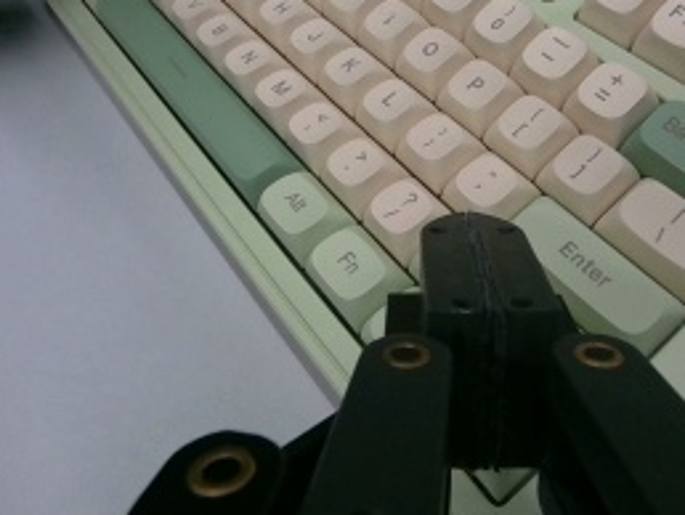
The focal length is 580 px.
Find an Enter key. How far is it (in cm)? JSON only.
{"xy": [590, 266], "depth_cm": 12.3}
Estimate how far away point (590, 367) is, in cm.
6.4
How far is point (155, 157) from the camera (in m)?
0.20
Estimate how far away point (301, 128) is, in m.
0.16
